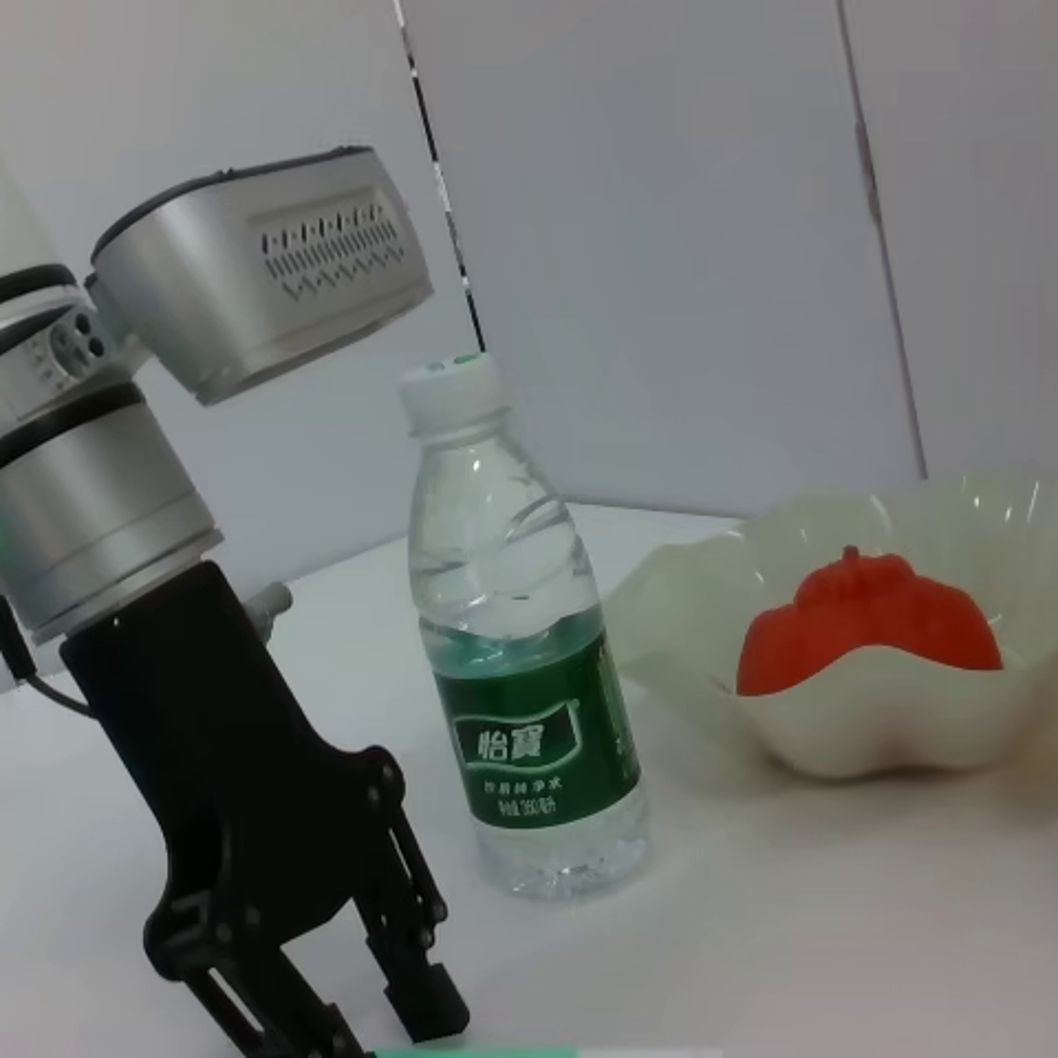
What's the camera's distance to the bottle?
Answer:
42 cm
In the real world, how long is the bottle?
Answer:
18 cm
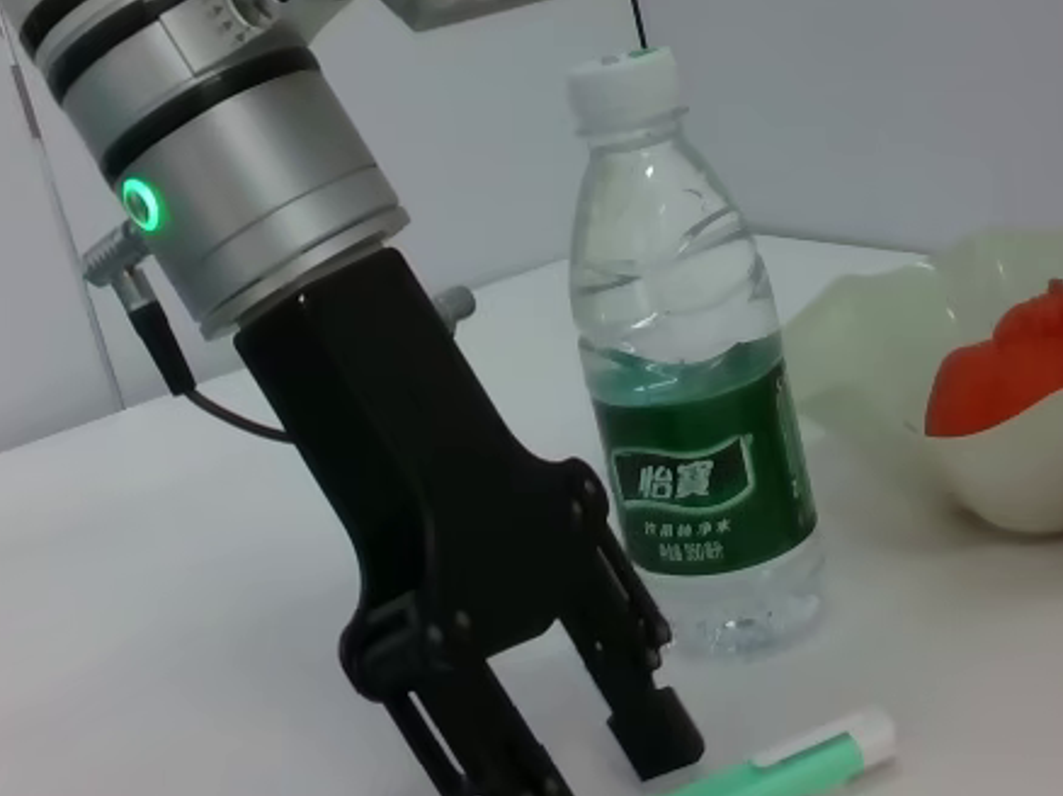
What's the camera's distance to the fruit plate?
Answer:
56 cm
